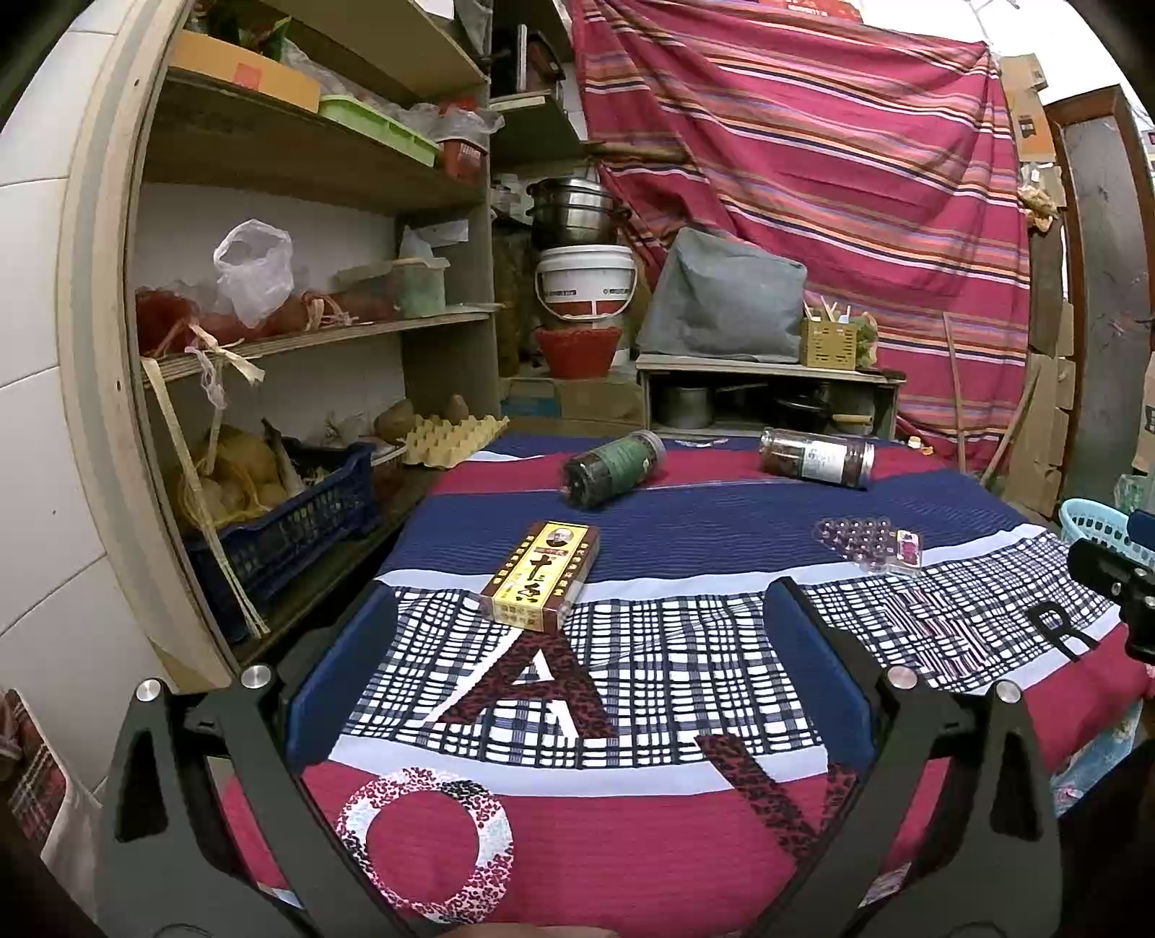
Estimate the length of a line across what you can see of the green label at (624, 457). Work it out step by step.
Actual size: about 5.2 cm
Edges: (615, 441), (637, 482)
Size in pixels = sqrt((637 - 615)^2 + (482 - 441)^2) = 47 px
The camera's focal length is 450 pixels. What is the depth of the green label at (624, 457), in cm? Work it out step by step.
Depth = focal length * actual size / size in pixels = 450 * 5.2 / 47 = 49.8 cm
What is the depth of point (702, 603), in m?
0.31
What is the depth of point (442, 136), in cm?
71.8
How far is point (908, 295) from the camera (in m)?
1.23
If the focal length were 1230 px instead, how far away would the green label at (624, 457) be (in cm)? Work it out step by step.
Depth = focal length * actual size / size in pixels = 1230 * 5.2 / 47 = 136.1 cm
